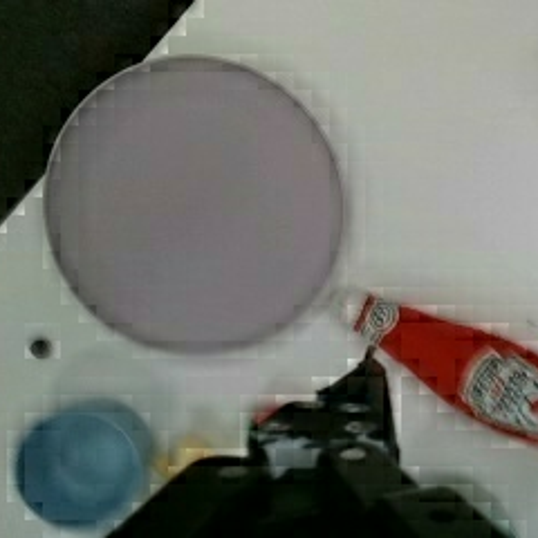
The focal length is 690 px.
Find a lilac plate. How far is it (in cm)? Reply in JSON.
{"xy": [196, 202], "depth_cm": 59.7}
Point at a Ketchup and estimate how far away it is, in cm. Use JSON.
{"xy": [469, 370], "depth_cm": 57.3}
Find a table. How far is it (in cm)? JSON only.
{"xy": [534, 167], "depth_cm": 60.9}
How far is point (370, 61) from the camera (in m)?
0.606
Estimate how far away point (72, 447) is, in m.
0.585
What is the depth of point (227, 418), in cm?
59.9
